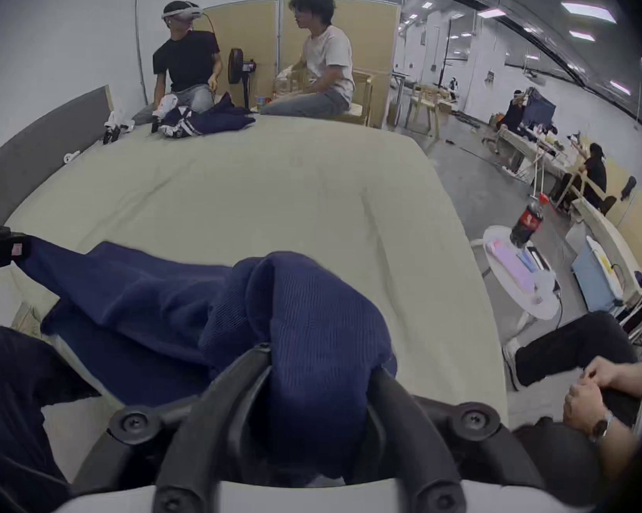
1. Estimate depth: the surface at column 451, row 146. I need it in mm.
2507 mm
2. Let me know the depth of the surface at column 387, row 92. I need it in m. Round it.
1.50 m
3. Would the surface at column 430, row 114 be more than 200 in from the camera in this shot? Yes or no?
no
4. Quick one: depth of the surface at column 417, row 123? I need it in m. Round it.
2.78 m
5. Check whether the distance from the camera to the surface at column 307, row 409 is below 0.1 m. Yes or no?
yes
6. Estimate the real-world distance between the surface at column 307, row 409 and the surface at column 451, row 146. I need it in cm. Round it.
345 cm
